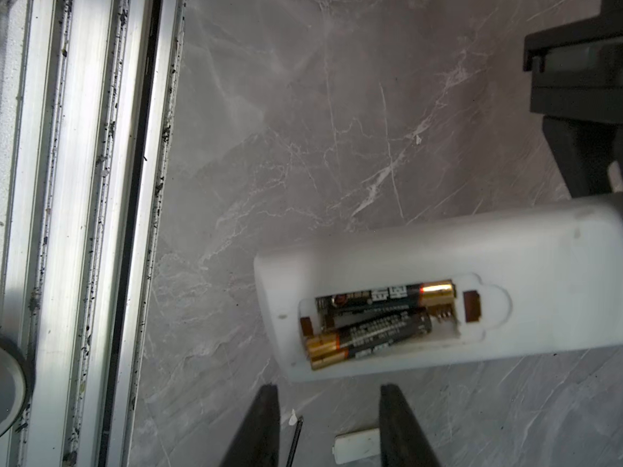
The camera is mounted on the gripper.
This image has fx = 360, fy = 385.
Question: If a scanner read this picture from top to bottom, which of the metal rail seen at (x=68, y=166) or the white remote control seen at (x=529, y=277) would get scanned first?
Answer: The metal rail

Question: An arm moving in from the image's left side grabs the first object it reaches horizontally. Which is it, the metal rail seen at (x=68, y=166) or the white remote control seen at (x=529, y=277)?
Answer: The metal rail

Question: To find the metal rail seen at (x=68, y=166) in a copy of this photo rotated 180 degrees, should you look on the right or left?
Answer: Right

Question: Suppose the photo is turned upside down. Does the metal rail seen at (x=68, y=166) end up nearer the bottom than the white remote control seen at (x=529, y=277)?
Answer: Yes

